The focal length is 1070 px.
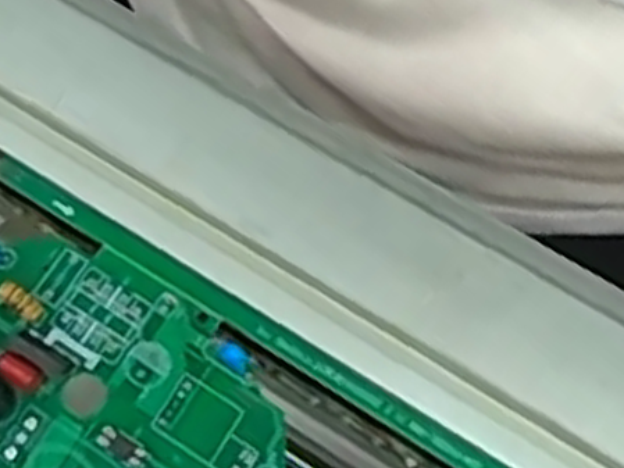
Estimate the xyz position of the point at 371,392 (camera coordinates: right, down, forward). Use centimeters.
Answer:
(1.3, 3.5, 24.8)

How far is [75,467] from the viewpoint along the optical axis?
23.6 centimetres

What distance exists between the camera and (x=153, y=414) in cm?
24.1

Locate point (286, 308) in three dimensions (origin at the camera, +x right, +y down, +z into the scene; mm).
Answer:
(-6, 17, 249)

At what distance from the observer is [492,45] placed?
0.973 feet

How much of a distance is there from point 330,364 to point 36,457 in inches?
2.72

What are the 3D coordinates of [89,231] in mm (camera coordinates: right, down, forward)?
(-54, -1, 254)

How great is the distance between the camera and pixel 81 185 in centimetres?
25.3

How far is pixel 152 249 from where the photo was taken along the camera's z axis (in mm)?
254

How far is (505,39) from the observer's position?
0.966ft

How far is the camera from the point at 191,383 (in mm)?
244

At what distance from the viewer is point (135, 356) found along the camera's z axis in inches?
9.66

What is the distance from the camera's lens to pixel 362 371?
0.247 m
